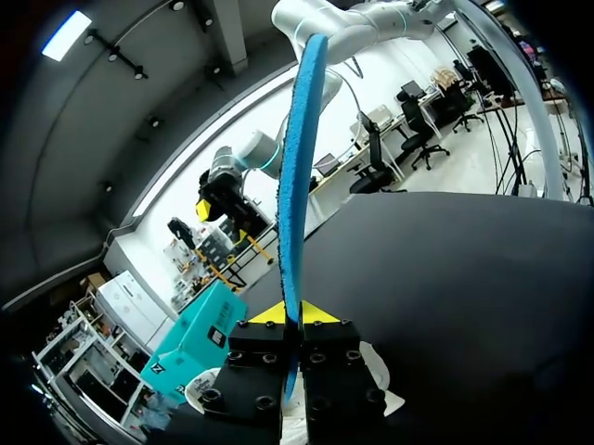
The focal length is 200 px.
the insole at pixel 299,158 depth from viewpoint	62 millimetres
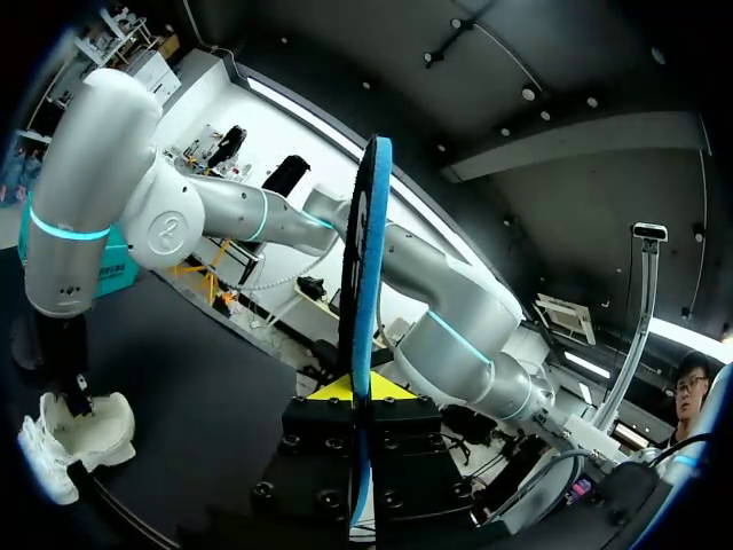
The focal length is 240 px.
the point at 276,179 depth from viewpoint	1985 millimetres
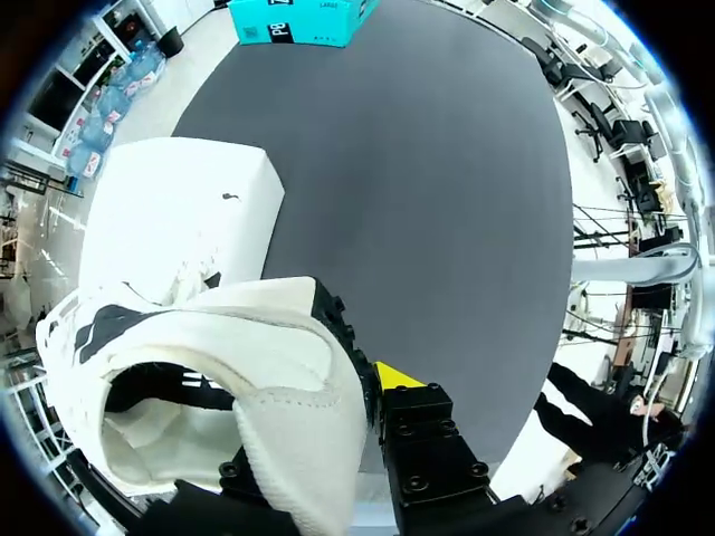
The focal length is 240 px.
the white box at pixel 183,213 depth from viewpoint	220 millimetres
